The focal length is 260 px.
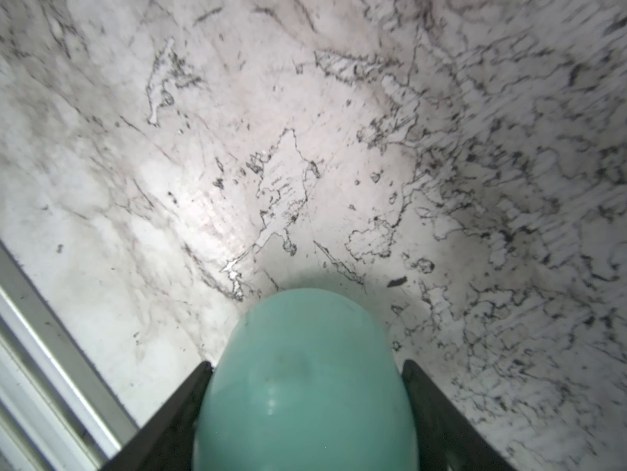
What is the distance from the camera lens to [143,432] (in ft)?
0.21

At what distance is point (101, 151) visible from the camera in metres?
0.11

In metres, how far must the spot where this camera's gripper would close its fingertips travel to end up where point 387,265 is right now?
0.05

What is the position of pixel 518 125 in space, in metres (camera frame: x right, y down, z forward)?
(0.078, -0.039, 0.101)

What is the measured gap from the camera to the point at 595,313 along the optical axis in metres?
0.11

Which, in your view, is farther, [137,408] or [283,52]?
[137,408]

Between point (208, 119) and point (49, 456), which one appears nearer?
point (208, 119)

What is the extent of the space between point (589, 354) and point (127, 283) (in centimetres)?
20.1

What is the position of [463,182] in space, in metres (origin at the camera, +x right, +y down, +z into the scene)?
(0.059, -0.020, 0.105)

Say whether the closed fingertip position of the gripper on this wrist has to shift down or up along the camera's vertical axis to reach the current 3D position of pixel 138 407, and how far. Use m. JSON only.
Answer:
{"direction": "down", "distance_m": 0.028}

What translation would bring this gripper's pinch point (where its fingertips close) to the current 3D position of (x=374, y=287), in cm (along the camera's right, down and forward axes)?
(2.7, -2.8, 1.6)

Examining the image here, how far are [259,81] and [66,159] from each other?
0.09m

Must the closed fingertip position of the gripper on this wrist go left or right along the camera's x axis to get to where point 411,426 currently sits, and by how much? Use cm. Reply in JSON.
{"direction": "right", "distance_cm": 3.0}

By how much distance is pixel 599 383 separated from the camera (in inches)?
4.57

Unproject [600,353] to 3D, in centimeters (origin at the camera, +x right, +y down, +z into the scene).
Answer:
(12.0, 4.6, 11.4)

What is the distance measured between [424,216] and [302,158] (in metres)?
0.05

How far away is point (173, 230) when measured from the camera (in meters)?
0.11

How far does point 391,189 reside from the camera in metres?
0.11

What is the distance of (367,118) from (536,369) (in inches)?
4.81

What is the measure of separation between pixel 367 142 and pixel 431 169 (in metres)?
0.03

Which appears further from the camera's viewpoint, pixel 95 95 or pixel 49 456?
pixel 49 456

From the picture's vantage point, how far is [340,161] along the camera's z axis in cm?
10.5

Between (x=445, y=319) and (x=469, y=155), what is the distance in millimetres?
63

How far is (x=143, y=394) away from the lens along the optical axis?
12.5 centimetres

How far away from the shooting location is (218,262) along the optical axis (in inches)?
4.46
